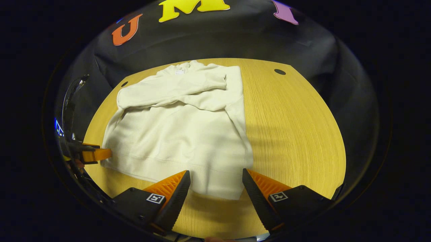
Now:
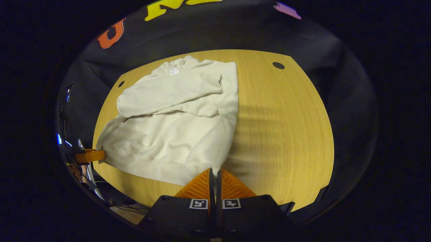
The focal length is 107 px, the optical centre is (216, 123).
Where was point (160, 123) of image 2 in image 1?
[159, 116]
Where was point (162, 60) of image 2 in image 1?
[168, 64]
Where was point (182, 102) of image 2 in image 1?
[184, 94]
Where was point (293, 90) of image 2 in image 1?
[296, 92]
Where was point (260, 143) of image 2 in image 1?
[271, 139]
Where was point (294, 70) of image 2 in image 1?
[294, 75]
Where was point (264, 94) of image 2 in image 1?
[269, 94]
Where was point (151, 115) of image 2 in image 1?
[149, 107]
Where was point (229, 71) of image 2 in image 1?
[233, 72]
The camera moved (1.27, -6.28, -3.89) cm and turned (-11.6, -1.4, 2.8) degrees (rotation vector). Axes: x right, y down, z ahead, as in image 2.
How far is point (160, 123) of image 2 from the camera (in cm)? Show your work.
Match in image 1: (159, 116)
Lens distortion: too large to triangulate
Depth ≈ 27.5 cm
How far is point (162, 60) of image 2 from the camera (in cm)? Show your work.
Match in image 1: (168, 64)
Lens distortion: too large to triangulate
Depth ≈ 44.8 cm
